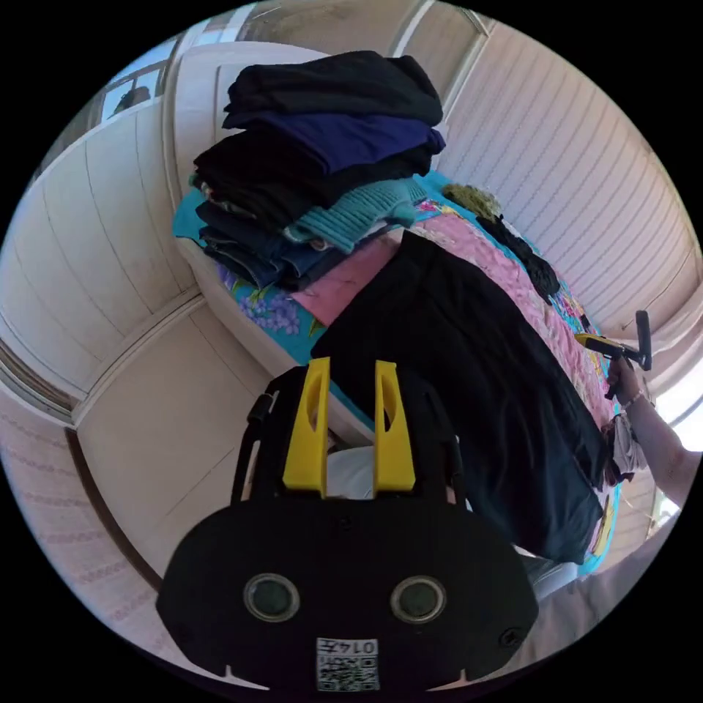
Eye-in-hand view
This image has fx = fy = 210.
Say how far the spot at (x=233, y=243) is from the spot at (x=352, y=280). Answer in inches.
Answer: 8.6
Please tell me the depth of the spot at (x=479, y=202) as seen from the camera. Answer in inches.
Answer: 37.1
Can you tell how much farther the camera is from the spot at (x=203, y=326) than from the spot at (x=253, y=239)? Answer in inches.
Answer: 24.7
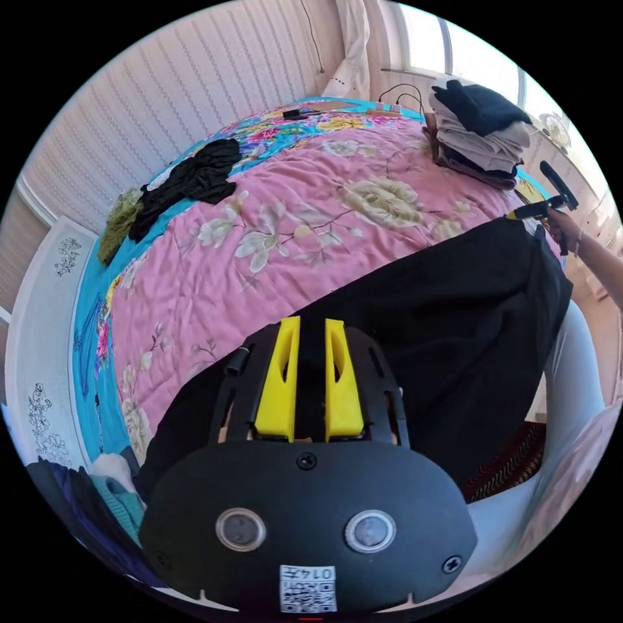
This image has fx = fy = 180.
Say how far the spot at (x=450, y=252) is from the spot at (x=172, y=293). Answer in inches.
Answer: 21.8
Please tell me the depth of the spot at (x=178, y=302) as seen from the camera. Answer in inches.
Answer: 12.6
